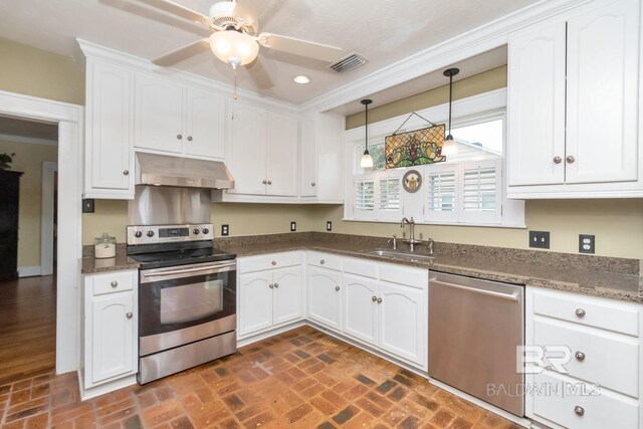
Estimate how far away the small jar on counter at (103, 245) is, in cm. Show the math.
Opposite edges: (105, 232), (105, 259)
Physical span: about 21.1 cm
Span in pixels = 259 - 232 = 27 px
Focal length: about 300 px
Depth = focal length * physical span / span in pixels = 300 * 21.1 / 27 = 234.4 cm
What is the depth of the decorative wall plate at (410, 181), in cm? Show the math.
Opposite edges: (412, 169), (412, 193)
Physical span: about 23.8 cm
Span in pixels = 193 - 169 = 24 px
Depth = focal length * physical span / span in pixels = 300 * 23.8 / 24 = 297.5 cm
